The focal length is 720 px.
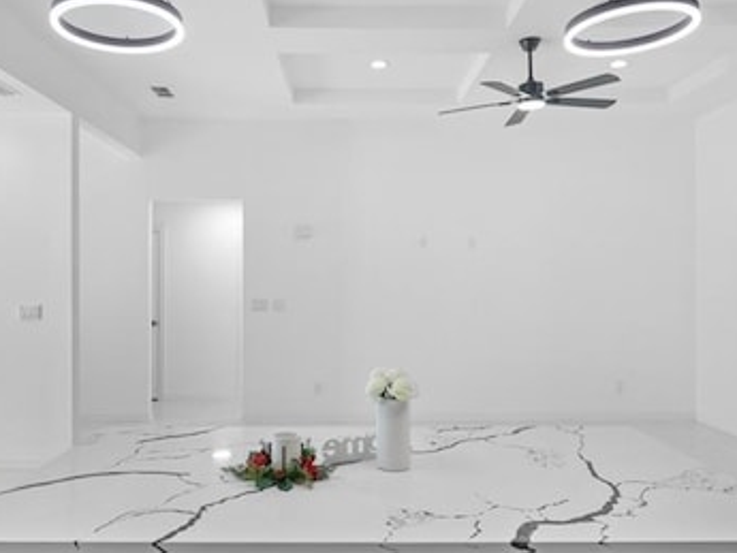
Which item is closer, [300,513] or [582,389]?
[300,513]

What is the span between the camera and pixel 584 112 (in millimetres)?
6746

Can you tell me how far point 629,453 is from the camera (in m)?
2.20

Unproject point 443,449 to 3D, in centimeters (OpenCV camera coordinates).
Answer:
(23, 53, 222)

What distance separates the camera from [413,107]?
660 cm

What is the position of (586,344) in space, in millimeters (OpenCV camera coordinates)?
(2135, 671, 7137)

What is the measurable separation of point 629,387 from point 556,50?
143 inches

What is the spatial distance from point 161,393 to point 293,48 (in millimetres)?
5339

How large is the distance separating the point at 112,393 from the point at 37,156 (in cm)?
254

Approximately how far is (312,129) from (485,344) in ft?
8.93

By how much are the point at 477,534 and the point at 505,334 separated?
5783 mm

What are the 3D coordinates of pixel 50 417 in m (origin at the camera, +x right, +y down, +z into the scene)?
(-2.44, 1.08, 5.45)

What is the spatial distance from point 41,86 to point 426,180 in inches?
144

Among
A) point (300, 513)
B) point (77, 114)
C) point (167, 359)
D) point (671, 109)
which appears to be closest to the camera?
point (300, 513)

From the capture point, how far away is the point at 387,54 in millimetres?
5050

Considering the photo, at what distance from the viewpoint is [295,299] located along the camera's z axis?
23.0 feet

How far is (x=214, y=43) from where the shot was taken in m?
4.72

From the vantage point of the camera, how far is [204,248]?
884 cm

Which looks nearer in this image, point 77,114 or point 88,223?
point 77,114

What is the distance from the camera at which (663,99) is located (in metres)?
6.57

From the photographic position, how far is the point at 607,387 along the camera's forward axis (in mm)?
7128

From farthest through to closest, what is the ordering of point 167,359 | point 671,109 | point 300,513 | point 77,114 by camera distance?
point 167,359 → point 671,109 → point 77,114 → point 300,513

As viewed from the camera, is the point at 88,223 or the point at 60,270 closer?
the point at 60,270
